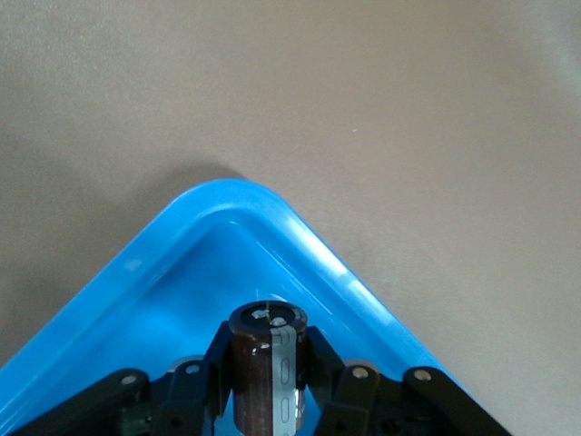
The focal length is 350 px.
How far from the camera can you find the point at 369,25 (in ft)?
0.62

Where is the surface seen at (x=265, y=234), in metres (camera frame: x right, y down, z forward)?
(-0.014, 0.007, 0.179)

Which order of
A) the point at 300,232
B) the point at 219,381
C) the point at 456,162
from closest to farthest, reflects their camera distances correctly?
the point at 219,381, the point at 300,232, the point at 456,162

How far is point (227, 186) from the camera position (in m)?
0.15

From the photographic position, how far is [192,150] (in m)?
0.18

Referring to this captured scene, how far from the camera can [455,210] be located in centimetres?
22.2

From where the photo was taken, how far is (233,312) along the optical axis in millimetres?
141

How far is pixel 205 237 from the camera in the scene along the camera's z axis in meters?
0.18

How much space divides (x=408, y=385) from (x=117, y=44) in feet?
0.60

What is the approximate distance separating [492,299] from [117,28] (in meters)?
0.27

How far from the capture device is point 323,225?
0.20 meters

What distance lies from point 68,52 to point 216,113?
0.07 meters

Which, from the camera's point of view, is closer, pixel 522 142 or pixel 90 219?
pixel 90 219

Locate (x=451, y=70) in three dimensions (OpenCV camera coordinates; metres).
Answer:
(0.093, -0.089, 0.206)

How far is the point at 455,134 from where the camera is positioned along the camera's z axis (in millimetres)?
213

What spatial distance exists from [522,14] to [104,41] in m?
0.23

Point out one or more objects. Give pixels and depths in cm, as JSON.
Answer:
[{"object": "electrolytic capacitor", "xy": [268, 363], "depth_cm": 13.1}]

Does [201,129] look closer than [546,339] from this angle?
Yes
